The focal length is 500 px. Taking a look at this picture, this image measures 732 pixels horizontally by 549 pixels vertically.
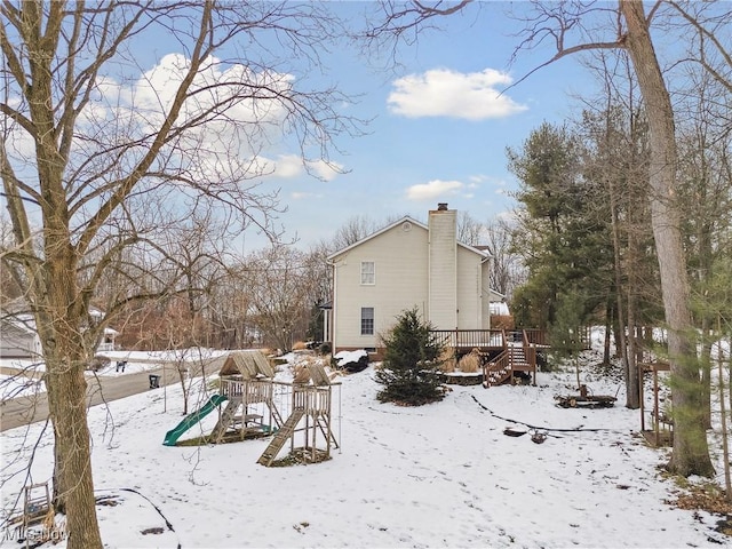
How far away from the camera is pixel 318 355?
2556 cm

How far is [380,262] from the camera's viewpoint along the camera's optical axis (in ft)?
77.9

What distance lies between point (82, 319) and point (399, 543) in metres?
4.72

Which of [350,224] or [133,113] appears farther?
[350,224]

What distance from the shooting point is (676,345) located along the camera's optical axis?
361 inches

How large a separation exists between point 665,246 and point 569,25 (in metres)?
4.44

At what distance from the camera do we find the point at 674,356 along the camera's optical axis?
29.0 feet

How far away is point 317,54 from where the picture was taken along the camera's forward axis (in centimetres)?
512

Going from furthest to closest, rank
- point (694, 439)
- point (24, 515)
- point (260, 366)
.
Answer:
point (260, 366) > point (694, 439) > point (24, 515)

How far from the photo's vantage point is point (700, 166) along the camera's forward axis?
11805 millimetres

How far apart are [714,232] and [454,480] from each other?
27.6 feet

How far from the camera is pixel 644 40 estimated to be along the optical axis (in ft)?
30.5

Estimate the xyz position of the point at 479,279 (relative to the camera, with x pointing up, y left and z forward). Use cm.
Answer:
(-24, -541, 2389)

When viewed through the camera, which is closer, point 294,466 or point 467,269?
point 294,466

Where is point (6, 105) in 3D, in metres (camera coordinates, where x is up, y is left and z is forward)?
(1.38, 2.94, 4.11)

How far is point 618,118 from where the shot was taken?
55.6 feet

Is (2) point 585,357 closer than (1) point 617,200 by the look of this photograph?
No

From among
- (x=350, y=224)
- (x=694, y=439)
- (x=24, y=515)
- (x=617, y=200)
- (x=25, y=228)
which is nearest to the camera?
(x=25, y=228)

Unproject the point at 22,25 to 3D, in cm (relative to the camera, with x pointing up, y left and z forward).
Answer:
(197, 273, 399)

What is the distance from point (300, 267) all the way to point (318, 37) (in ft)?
7.59

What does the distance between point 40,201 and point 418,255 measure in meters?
20.1

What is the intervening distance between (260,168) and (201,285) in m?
1.40

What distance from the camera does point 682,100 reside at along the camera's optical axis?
10383 millimetres
